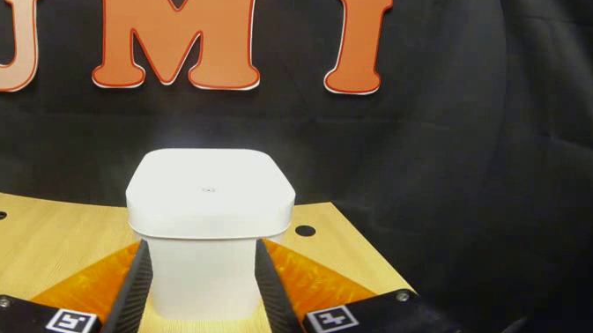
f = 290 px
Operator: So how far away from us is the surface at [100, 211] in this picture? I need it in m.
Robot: ~0.593 m
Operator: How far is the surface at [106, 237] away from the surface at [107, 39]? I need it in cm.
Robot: ~49.6 cm
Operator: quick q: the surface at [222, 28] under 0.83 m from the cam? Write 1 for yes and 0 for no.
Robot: 1
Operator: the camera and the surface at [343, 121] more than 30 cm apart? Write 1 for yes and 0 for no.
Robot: 1
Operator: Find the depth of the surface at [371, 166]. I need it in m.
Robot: ~0.778 m
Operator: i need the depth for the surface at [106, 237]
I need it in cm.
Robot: ~51.4 cm
